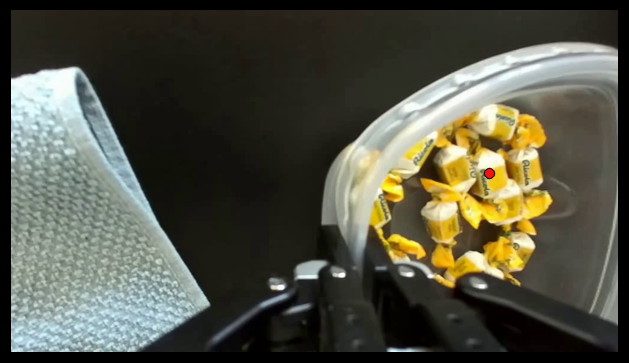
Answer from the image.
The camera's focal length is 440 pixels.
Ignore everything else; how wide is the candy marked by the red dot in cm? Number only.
1.5
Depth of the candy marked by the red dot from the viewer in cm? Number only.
20.1
